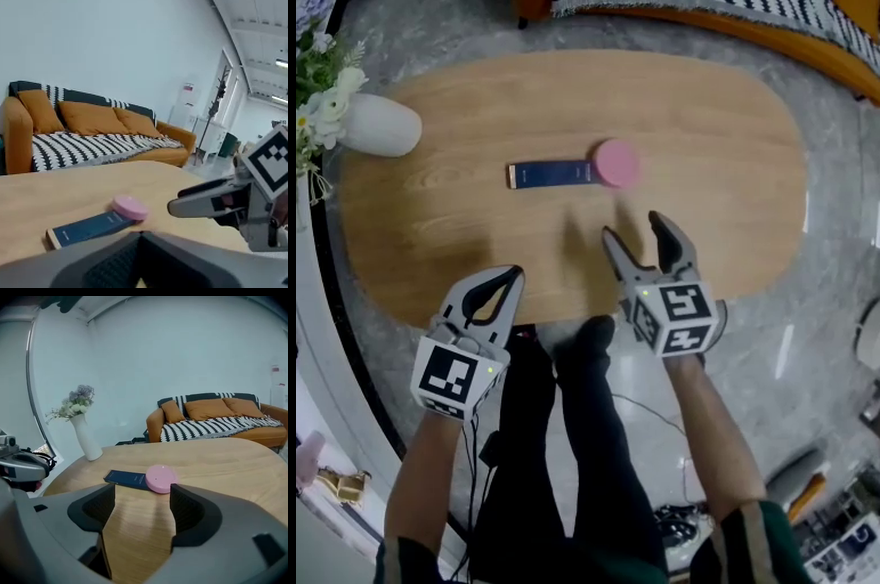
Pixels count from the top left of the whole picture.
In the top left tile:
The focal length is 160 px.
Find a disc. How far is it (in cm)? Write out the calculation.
Position in the image: (130, 208)
Edges: (113, 199), (147, 216)
Span in pixels = sqrt((147 - 113)^2 + (216 - 199)^2) = 38 px
Physical span: about 7.7 cm
Distance = focal length * physical span / span in pixels = 160 * 7.7 / 38 = 32.4 cm
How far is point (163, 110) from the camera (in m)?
2.171
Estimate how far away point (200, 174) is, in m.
2.201
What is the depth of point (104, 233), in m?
0.254
